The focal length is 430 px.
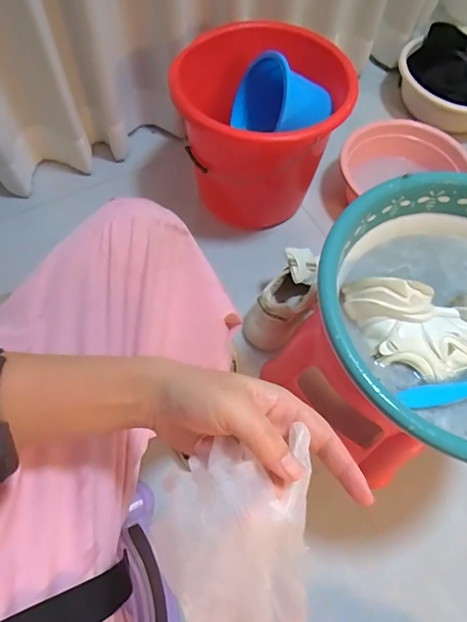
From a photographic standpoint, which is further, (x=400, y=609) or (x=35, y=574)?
(x=400, y=609)

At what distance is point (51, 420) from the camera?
0.29 meters

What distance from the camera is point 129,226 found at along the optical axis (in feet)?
1.44

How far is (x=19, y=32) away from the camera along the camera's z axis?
0.68 metres

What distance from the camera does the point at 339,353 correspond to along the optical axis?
466 mm

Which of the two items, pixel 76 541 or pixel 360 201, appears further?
pixel 360 201

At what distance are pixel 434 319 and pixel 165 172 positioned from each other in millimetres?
791

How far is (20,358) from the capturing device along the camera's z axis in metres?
0.30

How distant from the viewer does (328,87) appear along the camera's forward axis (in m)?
0.90

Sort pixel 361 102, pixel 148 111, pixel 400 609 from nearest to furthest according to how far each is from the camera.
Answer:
pixel 400 609, pixel 148 111, pixel 361 102

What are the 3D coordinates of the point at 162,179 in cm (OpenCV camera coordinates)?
(-18.3, -33.8, 111.3)

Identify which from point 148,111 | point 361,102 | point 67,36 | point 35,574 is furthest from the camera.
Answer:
point 361,102

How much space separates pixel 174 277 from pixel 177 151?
2.416 ft

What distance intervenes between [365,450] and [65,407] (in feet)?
1.78

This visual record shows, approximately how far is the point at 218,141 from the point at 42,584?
688 mm

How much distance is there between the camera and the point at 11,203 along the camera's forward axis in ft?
3.21

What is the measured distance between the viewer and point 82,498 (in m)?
0.35

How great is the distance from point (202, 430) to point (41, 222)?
888mm

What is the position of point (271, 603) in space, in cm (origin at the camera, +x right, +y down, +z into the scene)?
(2.1, 16.1, 23.7)

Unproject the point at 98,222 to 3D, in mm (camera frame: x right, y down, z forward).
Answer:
(-136, -90, 437)

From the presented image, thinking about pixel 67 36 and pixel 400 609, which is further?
pixel 67 36

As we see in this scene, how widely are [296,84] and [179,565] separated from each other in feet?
2.77

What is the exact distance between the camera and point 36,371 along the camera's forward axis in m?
0.29
